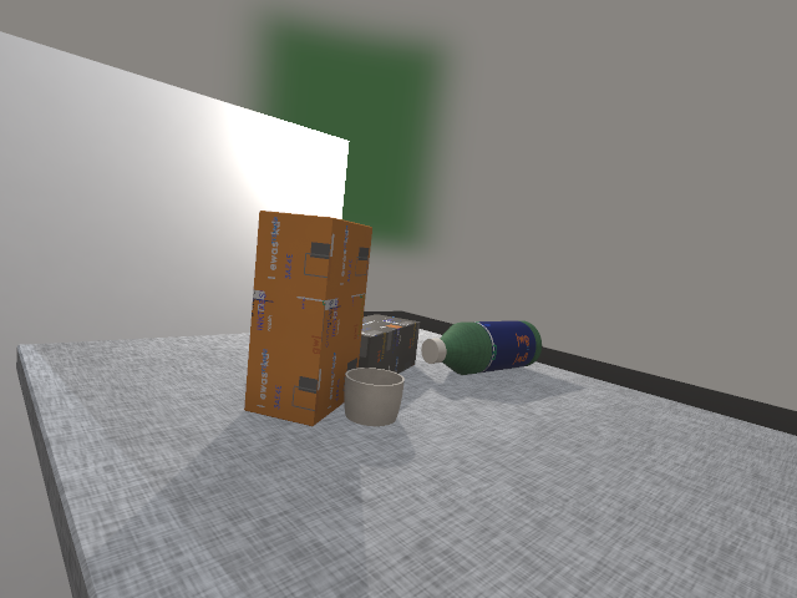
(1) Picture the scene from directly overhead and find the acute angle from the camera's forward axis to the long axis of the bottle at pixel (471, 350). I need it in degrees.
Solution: 50 degrees
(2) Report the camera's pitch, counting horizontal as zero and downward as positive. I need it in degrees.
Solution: 6 degrees
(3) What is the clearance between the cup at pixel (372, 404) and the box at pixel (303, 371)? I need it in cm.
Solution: 0.7 cm
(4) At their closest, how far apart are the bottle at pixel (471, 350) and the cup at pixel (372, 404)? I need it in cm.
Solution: 11.8 cm
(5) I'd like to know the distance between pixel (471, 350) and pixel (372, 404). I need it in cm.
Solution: 20.5 cm
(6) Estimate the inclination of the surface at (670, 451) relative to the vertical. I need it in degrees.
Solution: 90 degrees
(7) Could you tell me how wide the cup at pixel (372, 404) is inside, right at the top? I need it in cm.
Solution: 4.9 cm
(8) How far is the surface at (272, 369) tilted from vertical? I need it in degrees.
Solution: 0 degrees
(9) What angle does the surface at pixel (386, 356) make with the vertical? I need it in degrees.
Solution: 0 degrees
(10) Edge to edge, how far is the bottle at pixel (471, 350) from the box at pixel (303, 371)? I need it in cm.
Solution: 11.5 cm
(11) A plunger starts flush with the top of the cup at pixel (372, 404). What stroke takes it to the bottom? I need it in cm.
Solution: 3.1 cm
